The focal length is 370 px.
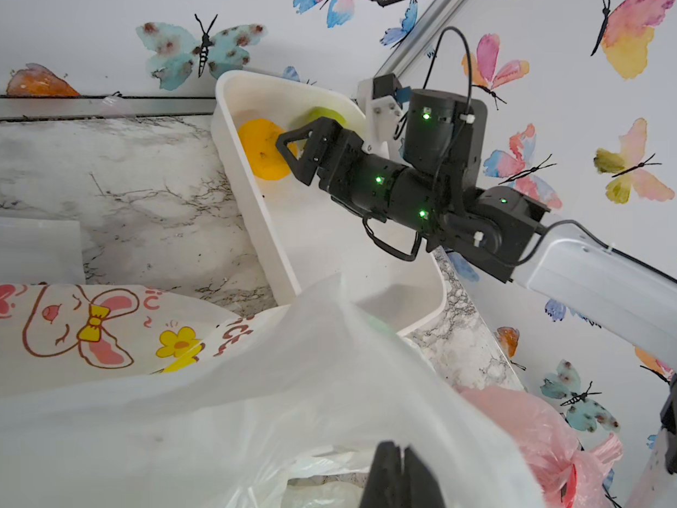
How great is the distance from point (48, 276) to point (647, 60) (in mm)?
742

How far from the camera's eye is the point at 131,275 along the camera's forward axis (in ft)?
1.221

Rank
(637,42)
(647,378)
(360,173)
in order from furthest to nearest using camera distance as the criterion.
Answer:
(647,378), (637,42), (360,173)

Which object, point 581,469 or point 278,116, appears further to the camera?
point 278,116

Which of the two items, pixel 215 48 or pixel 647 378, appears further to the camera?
pixel 647 378

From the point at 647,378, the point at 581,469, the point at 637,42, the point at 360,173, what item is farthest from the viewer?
the point at 647,378

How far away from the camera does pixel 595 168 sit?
0.543m

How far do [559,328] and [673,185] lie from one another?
0.300 meters

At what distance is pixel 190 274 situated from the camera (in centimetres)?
40.2

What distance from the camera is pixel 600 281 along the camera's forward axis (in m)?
0.246

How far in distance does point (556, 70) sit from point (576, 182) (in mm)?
175

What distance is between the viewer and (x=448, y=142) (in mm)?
281

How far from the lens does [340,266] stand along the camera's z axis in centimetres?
52.0

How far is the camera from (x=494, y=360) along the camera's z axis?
0.647m

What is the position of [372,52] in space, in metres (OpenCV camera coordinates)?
(0.065, -0.339, 0.651)

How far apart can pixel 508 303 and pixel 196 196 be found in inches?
23.47

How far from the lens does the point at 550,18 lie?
531mm

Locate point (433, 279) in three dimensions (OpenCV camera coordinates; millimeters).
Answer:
(147, 37, 539)

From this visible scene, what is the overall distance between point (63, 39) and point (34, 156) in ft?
0.345

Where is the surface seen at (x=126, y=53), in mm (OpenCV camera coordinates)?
(-217, -197, 420)

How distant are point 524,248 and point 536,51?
1.506 ft

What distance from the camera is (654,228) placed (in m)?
0.510

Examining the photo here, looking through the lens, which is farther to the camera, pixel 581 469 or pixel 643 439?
pixel 643 439
